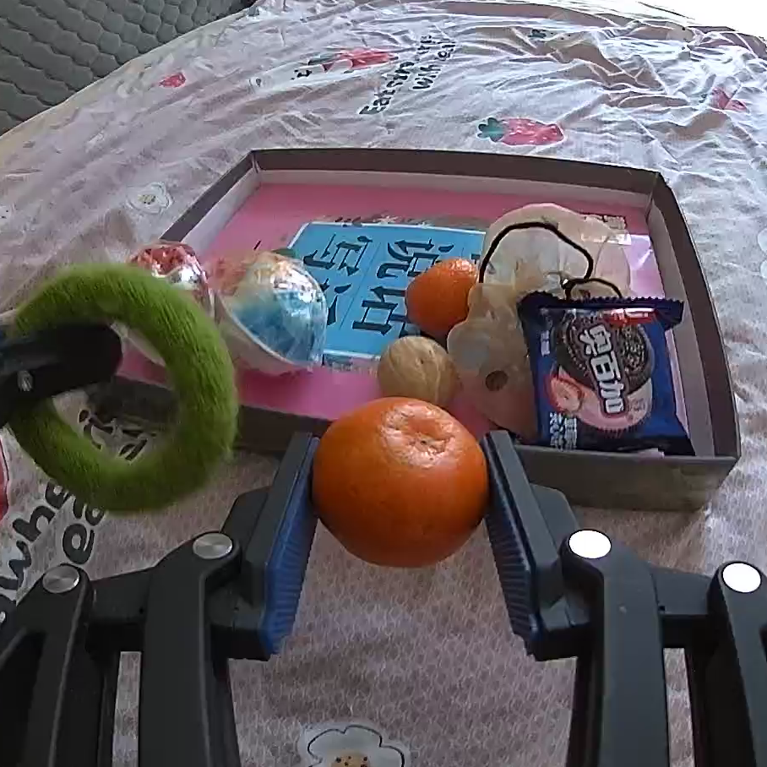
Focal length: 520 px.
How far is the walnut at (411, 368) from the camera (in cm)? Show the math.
Real span ≈ 3.2 cm
Edges: (377, 362), (456, 376)
Span in the image = √((456 − 377)² + (376 − 362)²) = 80 px
Depth = focal length × real span / span in the image = 520 × 3.2 / 80 = 20.8 cm
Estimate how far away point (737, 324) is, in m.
0.248
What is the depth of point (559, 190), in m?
0.340
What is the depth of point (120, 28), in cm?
78.7
